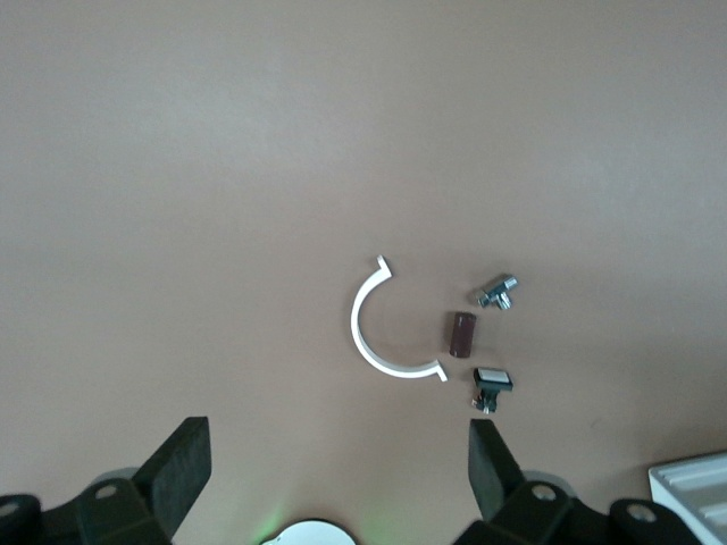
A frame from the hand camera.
From the camera's point of view, which is nearer: the spot at pixel (47, 302) or the spot at pixel (86, 528)?
The spot at pixel (86, 528)
Tell me the distance between the spot at pixel (368, 168) and the spot at pixel (47, 302). Answer in centimetres.
Around 51.2 centimetres
How far is the spot at pixel (368, 168) from where the picture was taken? Answer in centimetres.
Around 59.2 centimetres
How far does the spot at pixel (473, 298) sit from the spot at pixel (208, 189)? Answer in centimetres.
Around 39.9 centimetres
Determine whether the spot at pixel (208, 189) is located at a distance greater than 140 centimetres from the camera. Return a boolean.
False
Give me the depth of the spot at pixel (473, 298). Answer in centimetres.
Around 62.5 centimetres
